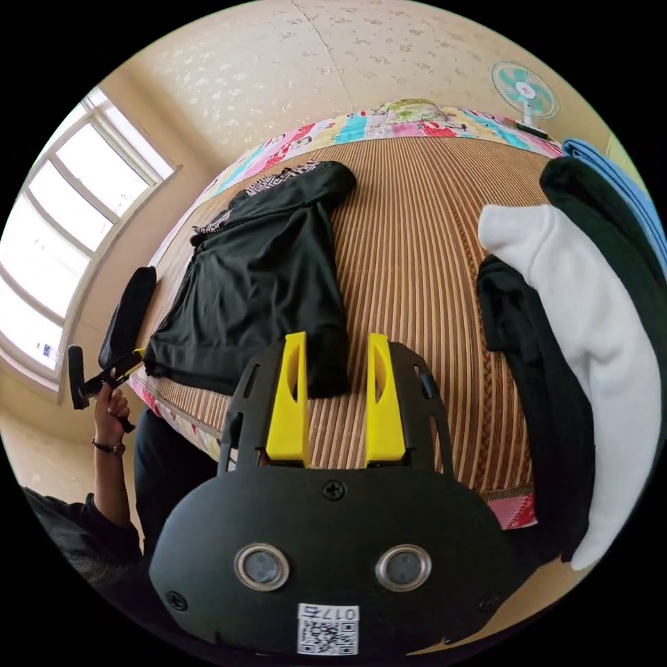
Measured from the camera, the point at (473, 303) is 175 millimeters away.
Measured from the camera, the point at (324, 465) is 165 millimeters away.
Measured from the camera, the point at (169, 393) is 270 millimeters away.
Measured from the camera, the point at (223, 298) is 281 millimeters away.
Measured from the camera, the point at (329, 449) is 170 millimeters away.
Measured from the camera, the point at (298, 231) is 275 millimeters away.
